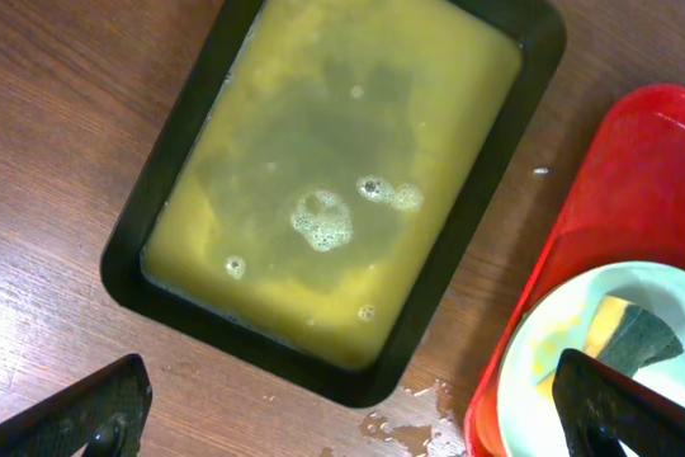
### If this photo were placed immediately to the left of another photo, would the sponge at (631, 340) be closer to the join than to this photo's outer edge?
yes

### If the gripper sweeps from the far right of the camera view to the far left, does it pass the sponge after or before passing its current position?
before

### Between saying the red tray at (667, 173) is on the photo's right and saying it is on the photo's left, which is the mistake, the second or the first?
the second

